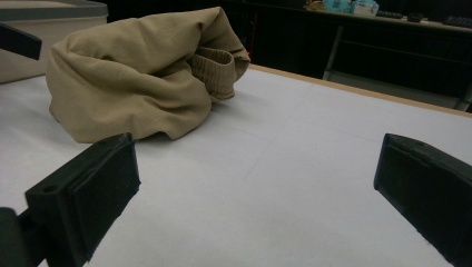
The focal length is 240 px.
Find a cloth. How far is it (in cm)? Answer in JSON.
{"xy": [134, 83], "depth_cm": 23.3}
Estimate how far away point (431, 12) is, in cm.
140.2
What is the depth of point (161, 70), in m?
0.262
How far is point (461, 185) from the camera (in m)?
0.062
